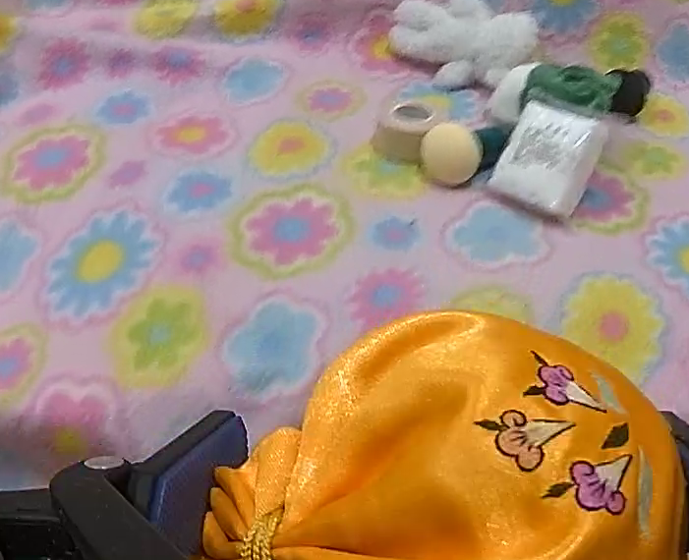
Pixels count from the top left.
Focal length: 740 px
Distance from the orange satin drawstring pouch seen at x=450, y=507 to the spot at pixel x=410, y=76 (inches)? I get 19.3 in.
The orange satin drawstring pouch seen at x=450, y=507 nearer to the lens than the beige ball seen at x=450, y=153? Yes
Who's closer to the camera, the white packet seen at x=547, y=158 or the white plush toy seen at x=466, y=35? The white packet is nearer.
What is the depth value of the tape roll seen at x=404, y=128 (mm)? Roughly 447 mm from the viewpoint.
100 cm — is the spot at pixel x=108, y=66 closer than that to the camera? Yes
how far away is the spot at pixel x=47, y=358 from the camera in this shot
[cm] Roughly 34.3 cm from the viewpoint.
